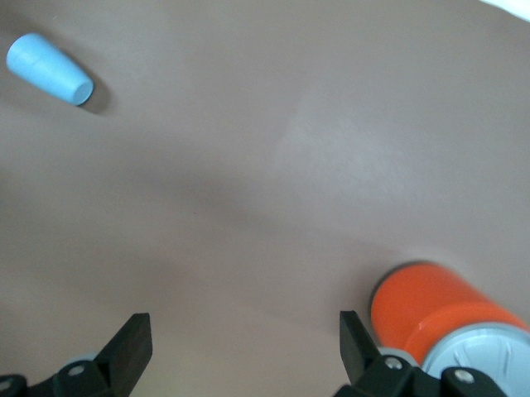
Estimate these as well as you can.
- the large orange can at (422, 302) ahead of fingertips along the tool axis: 27.6 centimeters
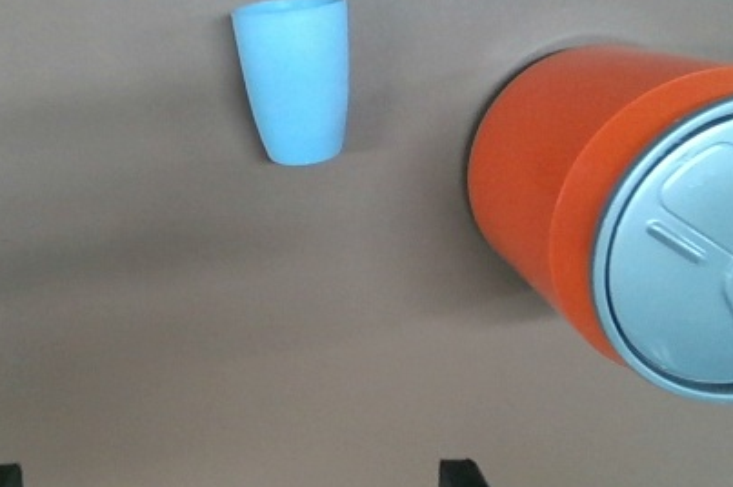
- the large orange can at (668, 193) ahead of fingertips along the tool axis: 17.8 centimeters
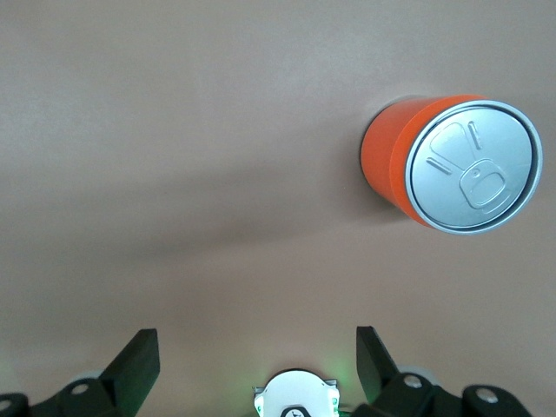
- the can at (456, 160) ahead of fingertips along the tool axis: 24.7 centimeters
